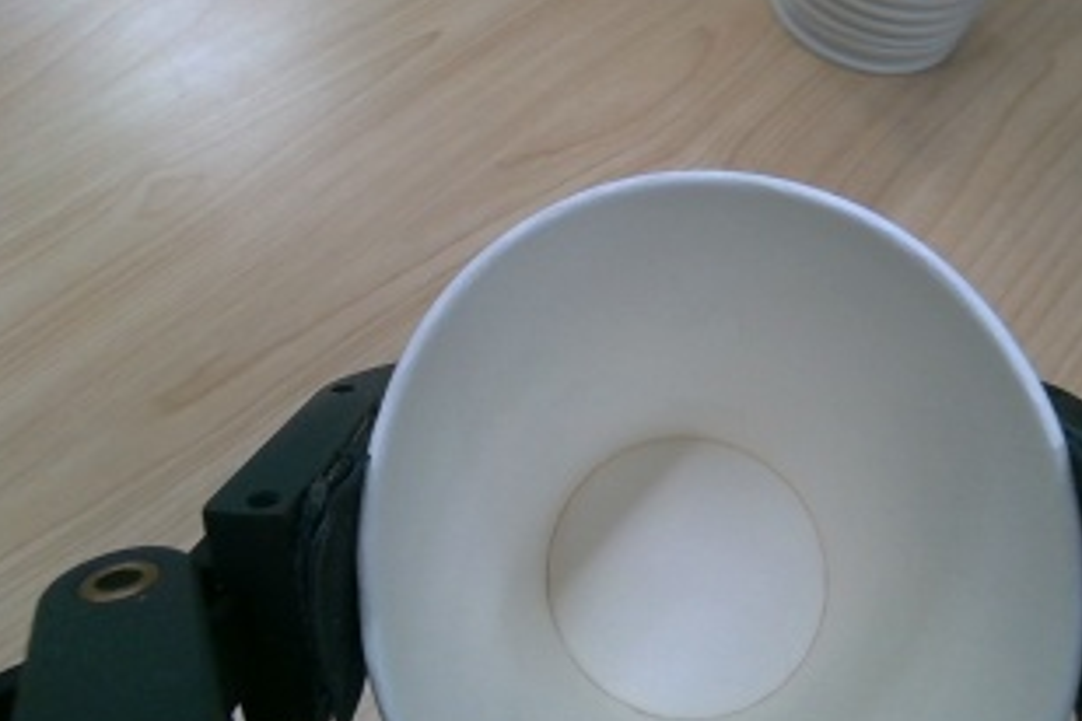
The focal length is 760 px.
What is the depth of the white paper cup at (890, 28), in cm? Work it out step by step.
Actual span ≈ 6.1 cm
Edges: (786, 28), (968, 28)
Span in pixels = 968 - 786 = 182 px
Distance from the camera = focal length × actual span / span in pixels = 760 × 6.1 / 182 = 25.5 cm
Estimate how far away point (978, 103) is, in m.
0.27
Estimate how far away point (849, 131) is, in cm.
25.3
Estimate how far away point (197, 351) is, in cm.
19.5
